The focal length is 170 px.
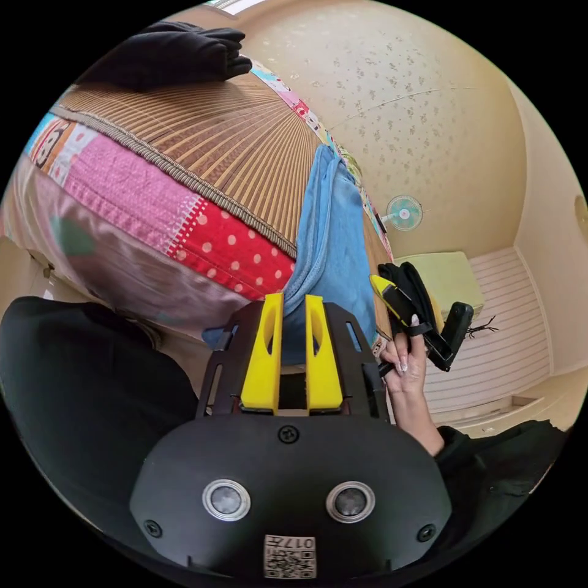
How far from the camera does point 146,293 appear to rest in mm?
154

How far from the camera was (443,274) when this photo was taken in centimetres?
177.8

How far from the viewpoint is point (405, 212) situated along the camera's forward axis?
1288 mm

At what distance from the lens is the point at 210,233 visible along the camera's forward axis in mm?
119

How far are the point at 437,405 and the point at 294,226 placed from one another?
107.89 inches

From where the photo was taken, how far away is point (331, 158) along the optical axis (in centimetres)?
51.6

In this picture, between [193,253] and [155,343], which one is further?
[155,343]

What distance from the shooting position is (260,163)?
178 millimetres

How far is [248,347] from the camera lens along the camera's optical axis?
0.082 meters

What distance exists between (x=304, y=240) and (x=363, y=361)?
0.150 meters

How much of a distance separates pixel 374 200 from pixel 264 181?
5.763 feet

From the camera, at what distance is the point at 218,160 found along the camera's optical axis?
126 millimetres

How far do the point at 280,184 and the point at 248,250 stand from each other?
0.122 meters

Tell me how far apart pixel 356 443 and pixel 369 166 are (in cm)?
178.8

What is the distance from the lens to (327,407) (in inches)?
2.39

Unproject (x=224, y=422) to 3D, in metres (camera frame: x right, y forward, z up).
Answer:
(-0.024, 0.047, -0.041)

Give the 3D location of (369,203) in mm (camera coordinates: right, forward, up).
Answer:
(635, 1309, 858)

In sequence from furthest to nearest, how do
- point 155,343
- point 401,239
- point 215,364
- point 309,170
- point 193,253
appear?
point 401,239 → point 155,343 → point 309,170 → point 193,253 → point 215,364

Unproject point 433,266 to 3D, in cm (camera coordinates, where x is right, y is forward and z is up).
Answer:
(183.0, 186.5, 45.5)

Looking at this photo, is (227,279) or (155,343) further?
(155,343)

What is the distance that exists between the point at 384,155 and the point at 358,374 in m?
1.775

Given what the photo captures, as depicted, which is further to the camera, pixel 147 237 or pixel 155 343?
pixel 155 343

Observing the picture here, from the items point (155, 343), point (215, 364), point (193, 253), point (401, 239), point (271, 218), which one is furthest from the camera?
point (401, 239)
